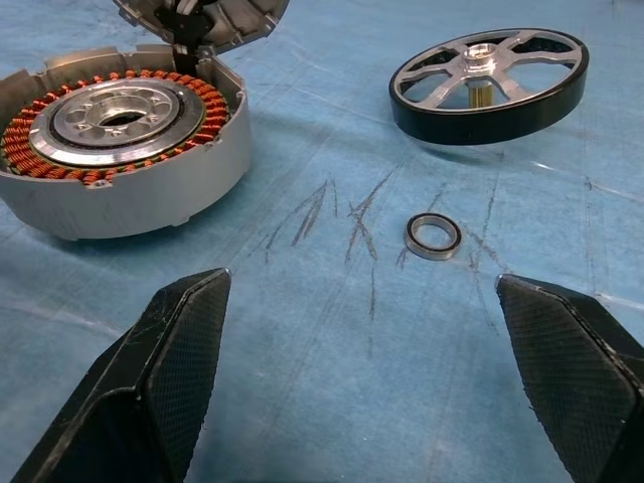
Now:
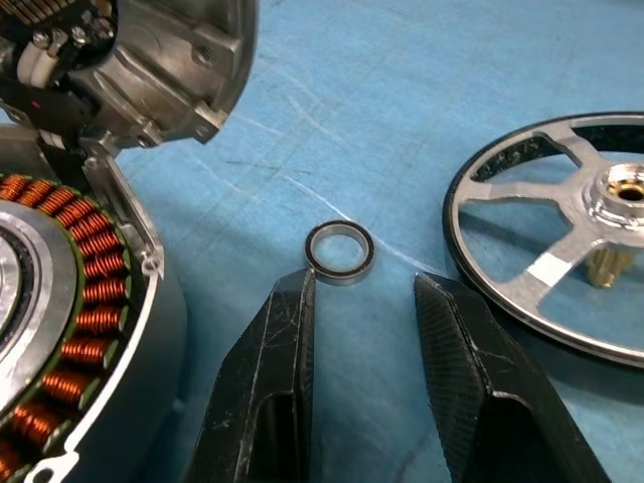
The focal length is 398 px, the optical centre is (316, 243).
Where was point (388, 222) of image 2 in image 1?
[361, 102]
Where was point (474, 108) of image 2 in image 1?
[410, 49]
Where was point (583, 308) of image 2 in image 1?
hidden
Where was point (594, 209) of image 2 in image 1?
[462, 67]
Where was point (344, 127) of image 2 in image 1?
[328, 64]
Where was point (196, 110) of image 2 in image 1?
[265, 16]
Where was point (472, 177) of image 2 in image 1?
[405, 71]
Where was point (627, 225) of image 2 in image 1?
[476, 69]
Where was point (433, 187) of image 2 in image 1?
[386, 86]
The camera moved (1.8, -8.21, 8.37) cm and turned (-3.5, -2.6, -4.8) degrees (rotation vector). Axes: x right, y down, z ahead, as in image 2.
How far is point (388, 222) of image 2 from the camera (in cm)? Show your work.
Same point in image 1: (361, 102)
Lens distortion: small
Corrected for the turn = (361, 102) rotated by (3.5, 2.6, 4.8) degrees = (394, 78)
Parallax in y = 78 - 222 = -144 px
Pixels from centre = 78 - 243 = -165 px
Depth = (focal length * move down - pixels from centre * move ahead) / parallax = (398 * (-8.21) - (-165) * 8.37) / (-144) = (-3267.58 - (-1381.05)) / (-144) = -1886.53 / (-144) = 13.1 cm
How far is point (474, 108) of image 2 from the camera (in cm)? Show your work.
Same point in image 1: (410, 49)
Lens distortion: small
Corrected for the turn = (410, 49) rotated by (3.5, 2.6, 4.8) degrees = (450, 25)
Parallax in y = 25 - 108 = -83 px
Pixels from centre = 25 - 243 = -218 px
Depth = (focal length * move down - pixels from centre * move ahead) / parallax = (398 * (-8.21) - (-218) * 8.37) / (-83) = (-3267.58 - (-1824.66)) / (-83) = -1442.92 / (-83) = 17.4 cm
